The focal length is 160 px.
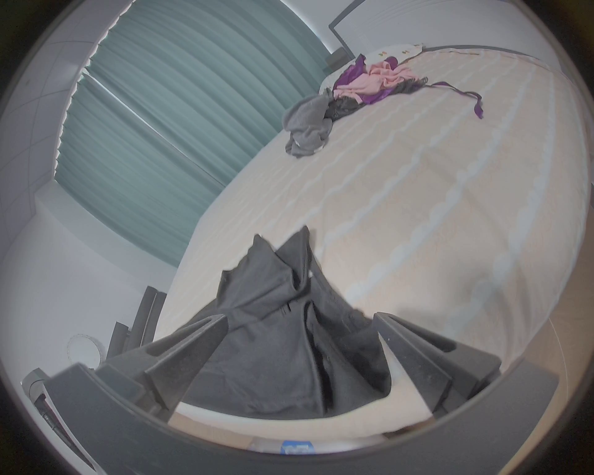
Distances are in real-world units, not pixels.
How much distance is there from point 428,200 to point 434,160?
69mm

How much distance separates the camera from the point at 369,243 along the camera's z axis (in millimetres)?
167

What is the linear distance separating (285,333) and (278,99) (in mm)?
1737

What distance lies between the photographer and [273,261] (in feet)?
0.816

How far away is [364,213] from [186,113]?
1.787 m

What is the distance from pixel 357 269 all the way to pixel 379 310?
0.048 m

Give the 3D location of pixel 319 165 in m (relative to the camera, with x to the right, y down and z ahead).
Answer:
(0.050, -0.159, 0.341)

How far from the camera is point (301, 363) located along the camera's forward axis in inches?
4.83

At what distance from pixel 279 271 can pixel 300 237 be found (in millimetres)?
56

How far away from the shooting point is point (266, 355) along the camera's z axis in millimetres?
152

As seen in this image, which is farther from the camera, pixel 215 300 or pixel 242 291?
pixel 215 300

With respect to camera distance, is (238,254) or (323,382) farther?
(238,254)

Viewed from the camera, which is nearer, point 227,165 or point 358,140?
point 358,140

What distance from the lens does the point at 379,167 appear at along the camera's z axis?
215mm

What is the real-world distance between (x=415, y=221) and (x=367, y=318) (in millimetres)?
106

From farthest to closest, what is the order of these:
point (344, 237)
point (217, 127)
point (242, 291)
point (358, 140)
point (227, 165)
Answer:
point (227, 165), point (217, 127), point (358, 140), point (242, 291), point (344, 237)

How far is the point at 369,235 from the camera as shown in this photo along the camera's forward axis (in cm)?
17.1

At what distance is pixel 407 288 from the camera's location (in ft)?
0.382

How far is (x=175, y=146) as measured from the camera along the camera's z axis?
1224 mm

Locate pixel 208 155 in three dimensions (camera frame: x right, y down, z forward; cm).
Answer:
(-88.6, -81.2, 137.2)

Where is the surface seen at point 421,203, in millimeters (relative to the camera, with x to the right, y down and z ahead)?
(135, -36, 145)

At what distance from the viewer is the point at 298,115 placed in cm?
39.4

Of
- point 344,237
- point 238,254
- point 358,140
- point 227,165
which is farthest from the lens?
point 227,165
